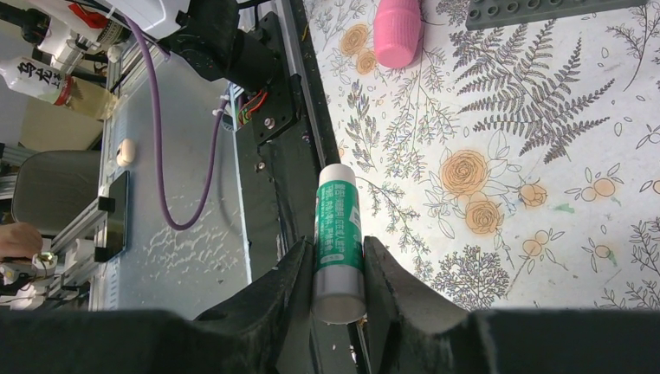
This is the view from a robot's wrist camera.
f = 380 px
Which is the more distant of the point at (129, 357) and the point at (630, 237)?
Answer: the point at (630, 237)
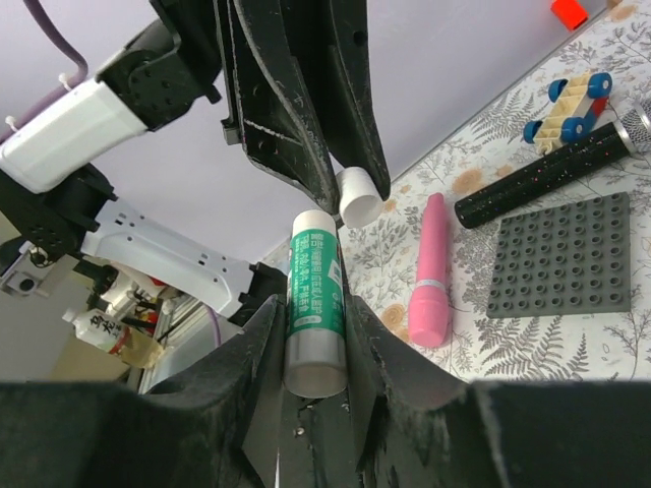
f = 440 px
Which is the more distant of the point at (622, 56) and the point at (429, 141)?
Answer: the point at (429, 141)
